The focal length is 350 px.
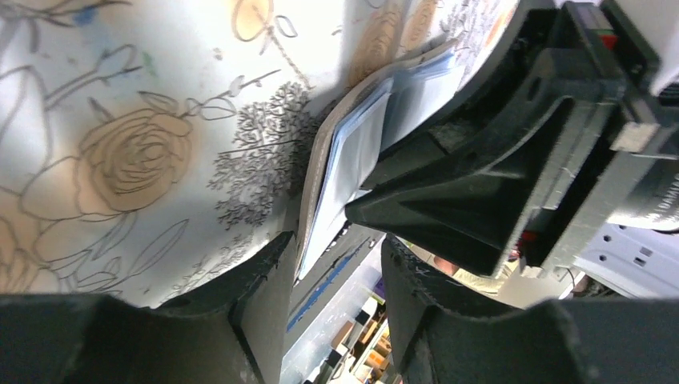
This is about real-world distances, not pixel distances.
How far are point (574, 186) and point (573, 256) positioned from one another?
3.3 cm

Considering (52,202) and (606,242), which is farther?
(606,242)

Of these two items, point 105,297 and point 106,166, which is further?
point 106,166

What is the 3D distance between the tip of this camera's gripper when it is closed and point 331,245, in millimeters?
104

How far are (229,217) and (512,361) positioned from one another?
0.100 m

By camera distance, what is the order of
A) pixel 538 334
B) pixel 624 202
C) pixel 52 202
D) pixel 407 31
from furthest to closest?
pixel 407 31
pixel 624 202
pixel 52 202
pixel 538 334

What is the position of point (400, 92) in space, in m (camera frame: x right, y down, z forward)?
(0.031, -0.055, 0.182)

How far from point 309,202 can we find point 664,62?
12.1cm

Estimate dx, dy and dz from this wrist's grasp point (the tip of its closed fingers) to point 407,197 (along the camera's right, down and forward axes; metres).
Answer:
(0.032, -0.018, 0.007)

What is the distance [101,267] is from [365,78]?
117 millimetres

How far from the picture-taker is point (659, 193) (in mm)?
117

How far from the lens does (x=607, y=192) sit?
110 millimetres

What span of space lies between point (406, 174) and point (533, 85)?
0.065 metres

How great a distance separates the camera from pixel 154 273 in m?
0.100

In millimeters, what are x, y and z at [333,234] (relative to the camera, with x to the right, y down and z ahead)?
(-4, 22, 195)

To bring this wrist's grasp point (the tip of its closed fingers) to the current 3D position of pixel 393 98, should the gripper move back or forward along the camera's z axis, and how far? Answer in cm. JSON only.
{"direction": "forward", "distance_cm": 2.8}

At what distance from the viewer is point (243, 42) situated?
0.082 metres

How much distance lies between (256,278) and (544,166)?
94mm

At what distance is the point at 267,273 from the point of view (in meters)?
0.096

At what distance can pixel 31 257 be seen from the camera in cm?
6.6

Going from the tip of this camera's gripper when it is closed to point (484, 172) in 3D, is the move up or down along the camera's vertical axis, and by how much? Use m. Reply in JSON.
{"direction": "up", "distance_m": 0.027}

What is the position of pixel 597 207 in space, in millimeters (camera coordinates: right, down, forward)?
(87, 4, 115)

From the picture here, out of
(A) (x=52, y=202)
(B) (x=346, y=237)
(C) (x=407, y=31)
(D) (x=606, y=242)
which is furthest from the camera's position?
(D) (x=606, y=242)

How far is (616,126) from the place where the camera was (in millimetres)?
90

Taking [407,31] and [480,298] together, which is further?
[407,31]

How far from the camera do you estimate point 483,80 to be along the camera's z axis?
0.491 feet

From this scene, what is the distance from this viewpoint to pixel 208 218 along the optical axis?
10.8 cm
